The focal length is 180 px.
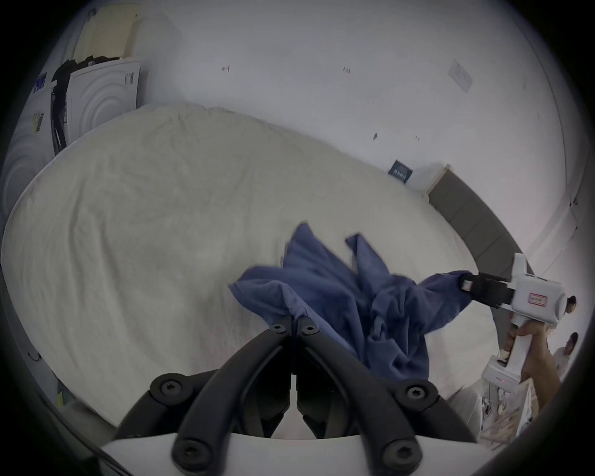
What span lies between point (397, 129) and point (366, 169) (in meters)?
0.417

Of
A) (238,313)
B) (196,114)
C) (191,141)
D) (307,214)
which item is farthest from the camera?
(196,114)

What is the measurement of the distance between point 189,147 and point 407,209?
2.754ft

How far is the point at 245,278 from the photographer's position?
219mm

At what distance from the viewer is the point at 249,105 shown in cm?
80.5

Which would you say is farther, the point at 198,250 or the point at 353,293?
the point at 353,293

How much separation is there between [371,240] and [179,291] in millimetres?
396

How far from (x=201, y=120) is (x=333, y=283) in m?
0.786

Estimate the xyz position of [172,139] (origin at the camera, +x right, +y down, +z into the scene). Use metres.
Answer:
(-0.373, -0.296, 0.384)

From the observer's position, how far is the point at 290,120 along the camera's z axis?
87.4 cm

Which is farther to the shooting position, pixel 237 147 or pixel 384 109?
pixel 384 109

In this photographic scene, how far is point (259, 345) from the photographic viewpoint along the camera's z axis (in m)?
0.072

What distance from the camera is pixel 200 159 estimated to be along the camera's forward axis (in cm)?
36.2

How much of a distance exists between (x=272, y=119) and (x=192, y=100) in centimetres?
54.3

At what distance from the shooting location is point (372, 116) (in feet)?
2.706

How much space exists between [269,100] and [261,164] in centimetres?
67.8

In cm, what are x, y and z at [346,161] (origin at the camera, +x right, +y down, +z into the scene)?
(24.6, -38.9, 80.8)

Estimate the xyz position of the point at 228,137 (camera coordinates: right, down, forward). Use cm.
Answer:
(-23.4, -34.5, 50.5)

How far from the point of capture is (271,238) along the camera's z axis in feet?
0.953

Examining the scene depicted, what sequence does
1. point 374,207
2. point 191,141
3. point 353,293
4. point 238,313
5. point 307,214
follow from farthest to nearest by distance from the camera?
point 374,207
point 191,141
point 307,214
point 353,293
point 238,313

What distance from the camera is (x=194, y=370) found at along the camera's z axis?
133mm

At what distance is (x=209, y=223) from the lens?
261 mm

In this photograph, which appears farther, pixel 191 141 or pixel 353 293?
pixel 191 141
